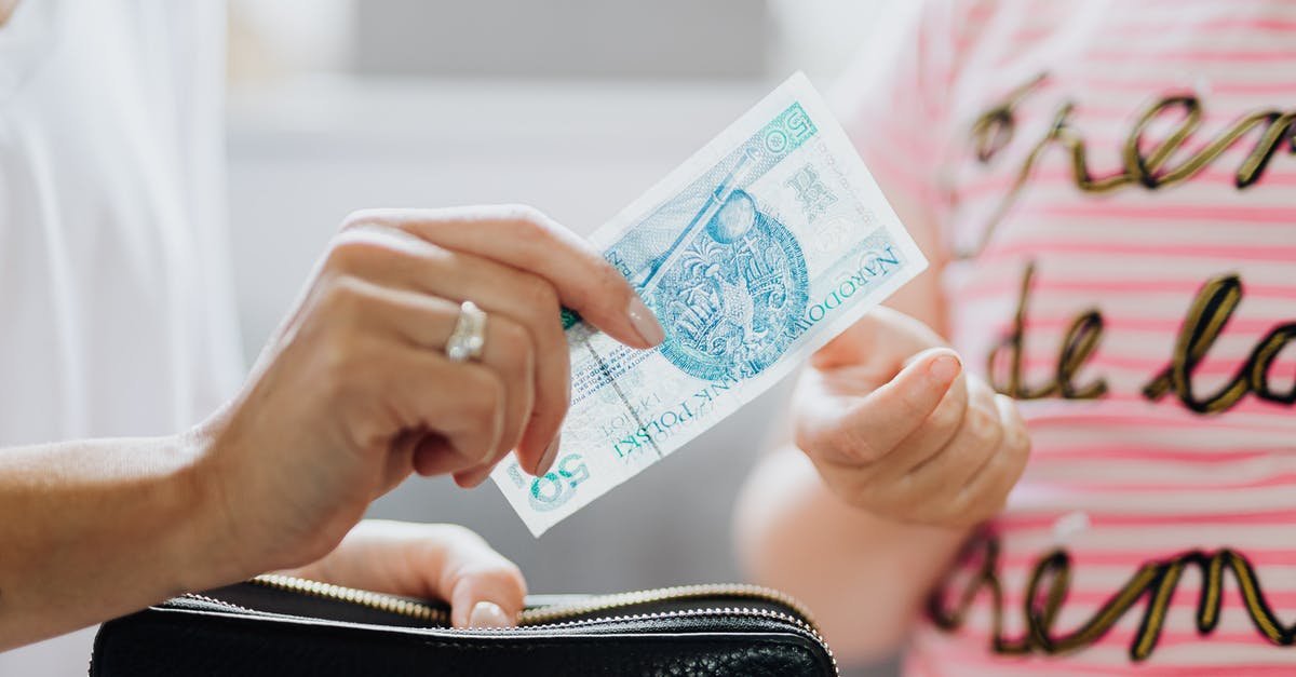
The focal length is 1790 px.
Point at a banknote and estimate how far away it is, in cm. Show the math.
Pixel: (721, 292)
Opposite edges: (527, 526), (850, 144)
Apparent size = sqrt((850 - 527)**2 + (526 - 144)**2) = 500 px
Actual size ~ 13.8 cm
Depth = focal length * actual size / apparent size = 1790 * 13.8 / 500 = 49.4 cm
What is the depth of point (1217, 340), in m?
0.558
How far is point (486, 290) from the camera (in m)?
0.412
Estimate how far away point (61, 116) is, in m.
0.522
